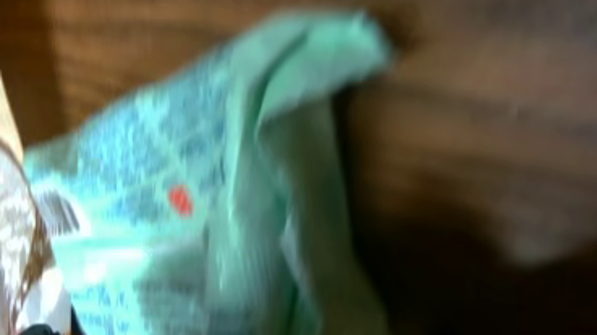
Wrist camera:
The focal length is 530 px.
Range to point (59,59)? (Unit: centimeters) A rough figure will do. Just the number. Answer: 15
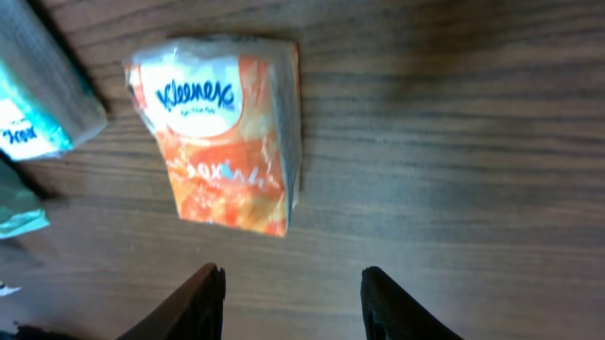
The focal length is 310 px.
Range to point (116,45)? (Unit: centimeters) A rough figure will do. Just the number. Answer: 12
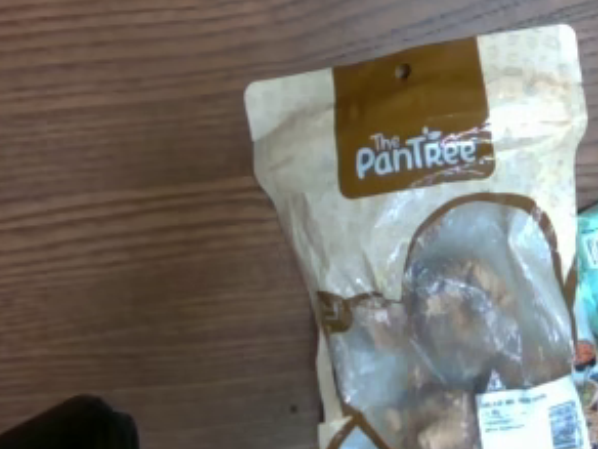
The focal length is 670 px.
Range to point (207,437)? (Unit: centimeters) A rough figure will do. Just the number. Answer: 35
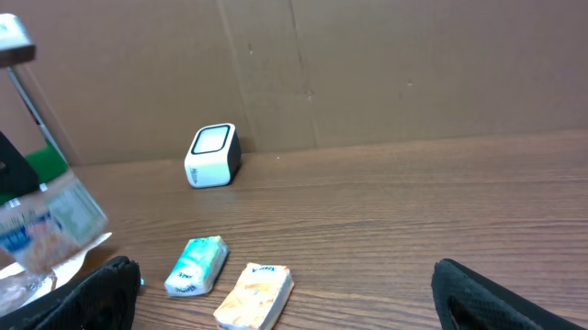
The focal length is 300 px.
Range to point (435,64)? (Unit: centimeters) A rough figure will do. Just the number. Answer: 51
